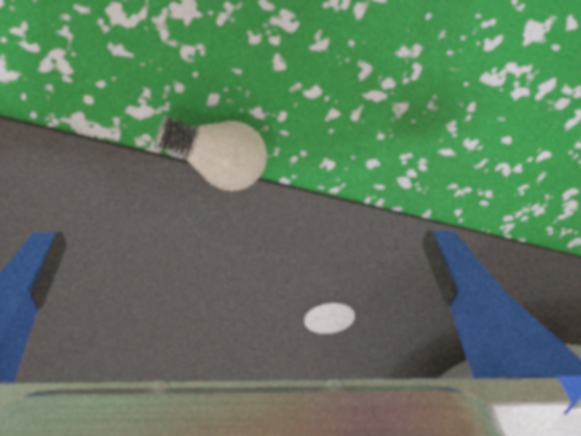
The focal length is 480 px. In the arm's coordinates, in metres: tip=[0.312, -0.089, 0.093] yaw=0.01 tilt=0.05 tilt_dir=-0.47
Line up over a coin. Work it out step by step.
Coin: pixel (329, 317)
Spot straight below the gripper: (242, 187)
Error right in the picture ≈ 0.044 m
Error up in the picture ≈ -0.104 m
Picture right, in the arm's axes = (cos(yaw), sin(yaw)) = (cos(0.01), sin(0.01)) = (1.000, 0.010)
Picture up, in the arm's axes = (-sin(yaw), cos(yaw)) = (-0.010, 1.000)
Move = error right × picture right + error up × picture up = 0.044 × (1.000, 0.010) + (-0.104) × (-0.010, 1.000) = (0.045, -0.104) m
Goal = tip + move = (0.312, -0.089) + (0.045, -0.104) = (0.357, -0.193) m
Distance to move = √(0.045² + (-0.104)²) = 0.113 m
Lined up to begin with (within 0.02 m)? 0.113 ≥ 0.02, so no
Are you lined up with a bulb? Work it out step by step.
Bulb: pixel (216, 150)
Spot straight below the gripper: (242, 187)
Error right in the picture ≈ -0.009 m
Error up in the picture ≈ 0.015 m
Picture right, in the arm's axes = (cos(yaw), sin(yaw)) = (cos(0.01), sin(0.01)) = (1.000, 0.010)
Picture up, in the arm's axes = (-sin(yaw), cos(yaw)) = (-0.010, 1.000)
Move = error right × picture right + error up × picture up = -0.009 × (1.000, 0.010) + 0.015 × (-0.010, 1.000) = (-0.009, 0.015) m
Goal = tip + move = (0.312, -0.089) + (-0.009, 0.015) = (0.303, -0.074) m
Distance to move = √((-0.009)² + 0.015²) = 0.017 m
Lined up (within 0.02 m)? 0.017 < 0.02, so yes
